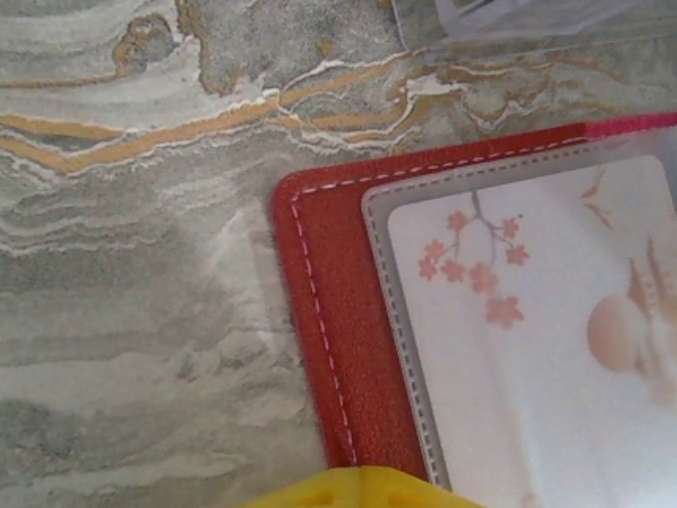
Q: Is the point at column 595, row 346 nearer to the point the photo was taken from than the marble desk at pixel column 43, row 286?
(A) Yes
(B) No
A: B
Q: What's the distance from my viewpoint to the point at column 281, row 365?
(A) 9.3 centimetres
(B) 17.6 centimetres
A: A
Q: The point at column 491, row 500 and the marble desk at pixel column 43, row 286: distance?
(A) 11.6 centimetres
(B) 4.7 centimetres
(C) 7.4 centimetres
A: C
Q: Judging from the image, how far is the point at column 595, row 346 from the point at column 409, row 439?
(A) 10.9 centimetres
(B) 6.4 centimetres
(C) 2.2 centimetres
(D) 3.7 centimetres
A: D
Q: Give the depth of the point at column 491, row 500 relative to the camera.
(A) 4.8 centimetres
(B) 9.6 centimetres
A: B
